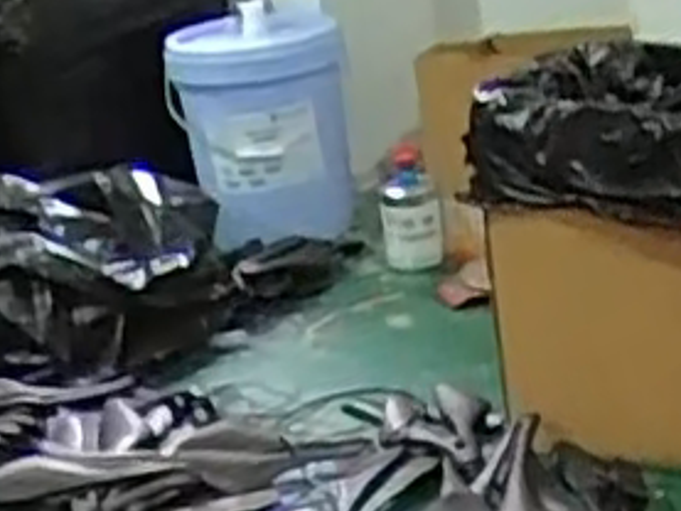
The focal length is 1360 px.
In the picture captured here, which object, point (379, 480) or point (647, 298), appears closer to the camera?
point (647, 298)

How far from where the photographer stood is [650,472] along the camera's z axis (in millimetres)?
1469

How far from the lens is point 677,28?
5.149ft

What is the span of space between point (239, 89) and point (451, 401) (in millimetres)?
737

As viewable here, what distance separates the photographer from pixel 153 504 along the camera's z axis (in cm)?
152.4

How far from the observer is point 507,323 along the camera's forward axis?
153.0 cm

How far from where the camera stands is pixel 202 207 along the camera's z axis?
2.177 m

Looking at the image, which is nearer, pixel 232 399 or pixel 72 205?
pixel 232 399

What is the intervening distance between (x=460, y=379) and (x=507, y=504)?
377mm

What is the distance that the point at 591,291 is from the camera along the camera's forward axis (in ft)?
4.733

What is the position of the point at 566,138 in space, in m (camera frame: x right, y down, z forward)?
(0.235, -0.121, 1.403)

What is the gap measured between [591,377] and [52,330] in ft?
2.593

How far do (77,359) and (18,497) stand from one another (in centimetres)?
40.9

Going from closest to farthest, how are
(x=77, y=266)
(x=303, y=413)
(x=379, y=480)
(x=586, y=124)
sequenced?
1. (x=586, y=124)
2. (x=379, y=480)
3. (x=303, y=413)
4. (x=77, y=266)

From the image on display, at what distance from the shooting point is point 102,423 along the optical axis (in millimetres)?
1693

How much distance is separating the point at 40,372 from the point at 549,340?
753 millimetres

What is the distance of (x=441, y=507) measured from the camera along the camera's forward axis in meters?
1.455

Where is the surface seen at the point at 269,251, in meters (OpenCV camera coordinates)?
(-0.114, -0.006, 2.242)

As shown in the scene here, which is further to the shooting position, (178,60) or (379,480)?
(178,60)

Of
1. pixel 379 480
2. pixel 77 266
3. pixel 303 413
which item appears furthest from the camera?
pixel 77 266

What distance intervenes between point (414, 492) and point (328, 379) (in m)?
0.366

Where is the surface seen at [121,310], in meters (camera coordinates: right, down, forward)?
(-0.299, 0.076, 1.941)

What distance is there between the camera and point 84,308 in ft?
6.319
